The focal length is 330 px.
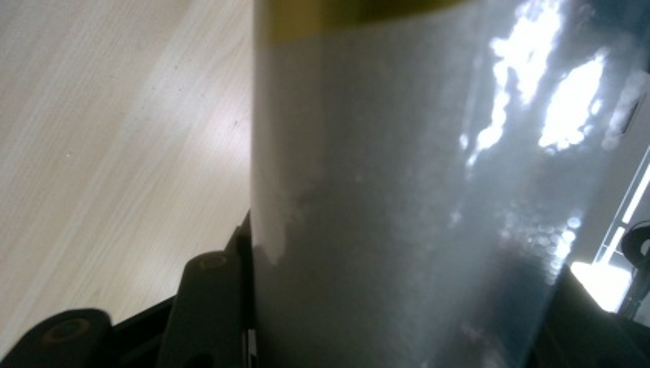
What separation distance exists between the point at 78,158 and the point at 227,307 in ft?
0.600

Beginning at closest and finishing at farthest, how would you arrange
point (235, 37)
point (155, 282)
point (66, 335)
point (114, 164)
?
point (66, 335) → point (114, 164) → point (235, 37) → point (155, 282)

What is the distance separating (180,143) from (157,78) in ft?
0.233

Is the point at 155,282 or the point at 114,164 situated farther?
the point at 155,282

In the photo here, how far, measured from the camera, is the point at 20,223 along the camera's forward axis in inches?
6.93

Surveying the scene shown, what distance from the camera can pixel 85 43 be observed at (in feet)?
0.545

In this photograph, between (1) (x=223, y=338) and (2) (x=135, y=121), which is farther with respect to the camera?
(2) (x=135, y=121)

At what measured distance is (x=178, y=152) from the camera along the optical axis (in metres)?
0.286

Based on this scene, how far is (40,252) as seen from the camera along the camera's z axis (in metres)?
0.196

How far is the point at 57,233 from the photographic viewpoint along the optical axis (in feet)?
0.663

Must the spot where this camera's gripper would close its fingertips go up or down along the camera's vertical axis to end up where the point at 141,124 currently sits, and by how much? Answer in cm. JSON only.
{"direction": "up", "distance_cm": 4.7}

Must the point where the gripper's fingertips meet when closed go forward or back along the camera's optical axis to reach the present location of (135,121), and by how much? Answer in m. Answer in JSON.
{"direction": "forward", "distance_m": 0.109}

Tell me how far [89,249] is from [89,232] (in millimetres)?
16

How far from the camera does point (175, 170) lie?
0.294 m

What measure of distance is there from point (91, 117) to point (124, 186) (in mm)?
67

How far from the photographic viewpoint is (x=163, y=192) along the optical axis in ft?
0.954

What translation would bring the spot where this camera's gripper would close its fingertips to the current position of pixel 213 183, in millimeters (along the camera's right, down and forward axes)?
(-134, -7, 266)

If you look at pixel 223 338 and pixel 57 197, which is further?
pixel 57 197

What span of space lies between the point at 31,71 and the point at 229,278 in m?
0.153

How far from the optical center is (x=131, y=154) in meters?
0.231

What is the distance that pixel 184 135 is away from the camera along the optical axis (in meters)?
0.282

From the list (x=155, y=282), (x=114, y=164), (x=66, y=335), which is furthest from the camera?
(x=155, y=282)

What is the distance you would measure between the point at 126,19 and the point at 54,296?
0.611 feet

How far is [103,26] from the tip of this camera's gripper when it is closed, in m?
0.162

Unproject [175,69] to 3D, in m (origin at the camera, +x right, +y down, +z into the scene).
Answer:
(-0.106, -0.081, 0.236)

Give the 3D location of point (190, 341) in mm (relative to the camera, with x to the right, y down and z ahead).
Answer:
(-22, 26, 55)

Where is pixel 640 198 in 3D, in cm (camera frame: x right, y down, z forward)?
(166.6, 7.8, 174.9)
